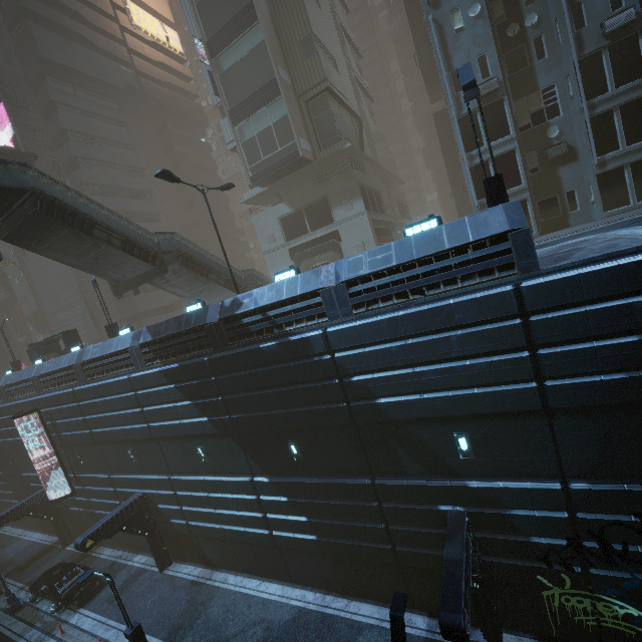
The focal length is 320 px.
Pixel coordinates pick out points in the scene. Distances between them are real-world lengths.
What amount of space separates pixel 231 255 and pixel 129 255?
39233mm

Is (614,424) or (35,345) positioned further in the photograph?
(35,345)

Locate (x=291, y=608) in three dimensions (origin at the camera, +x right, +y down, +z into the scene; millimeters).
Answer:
(-1338, 12996, 14516)

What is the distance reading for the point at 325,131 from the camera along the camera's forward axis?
29438 millimetres

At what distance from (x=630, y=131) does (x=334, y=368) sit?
20.5 m

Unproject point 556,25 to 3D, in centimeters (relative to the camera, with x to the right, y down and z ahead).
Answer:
(1306, -1641, 1783)

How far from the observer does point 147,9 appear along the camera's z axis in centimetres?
5038

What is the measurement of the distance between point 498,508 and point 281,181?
30.1 metres

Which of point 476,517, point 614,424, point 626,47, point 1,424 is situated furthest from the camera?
point 1,424

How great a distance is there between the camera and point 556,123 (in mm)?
19172

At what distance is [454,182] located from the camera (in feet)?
115

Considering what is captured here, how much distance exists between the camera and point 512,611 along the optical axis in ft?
36.4

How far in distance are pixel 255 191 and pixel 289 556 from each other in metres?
31.0

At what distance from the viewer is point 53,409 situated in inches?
846

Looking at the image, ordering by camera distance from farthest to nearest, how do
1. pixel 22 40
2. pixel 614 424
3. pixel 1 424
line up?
1. pixel 22 40
2. pixel 1 424
3. pixel 614 424

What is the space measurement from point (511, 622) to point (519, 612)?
616mm

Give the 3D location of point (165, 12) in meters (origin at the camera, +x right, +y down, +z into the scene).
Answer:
(-25.56, -50.54, 52.59)

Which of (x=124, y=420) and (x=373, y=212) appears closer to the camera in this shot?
(x=124, y=420)

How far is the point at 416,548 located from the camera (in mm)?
11953

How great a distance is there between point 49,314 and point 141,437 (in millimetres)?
33401

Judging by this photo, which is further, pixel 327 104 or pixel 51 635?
pixel 327 104

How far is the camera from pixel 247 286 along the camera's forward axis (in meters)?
24.2

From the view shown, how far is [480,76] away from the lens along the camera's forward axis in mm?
19000
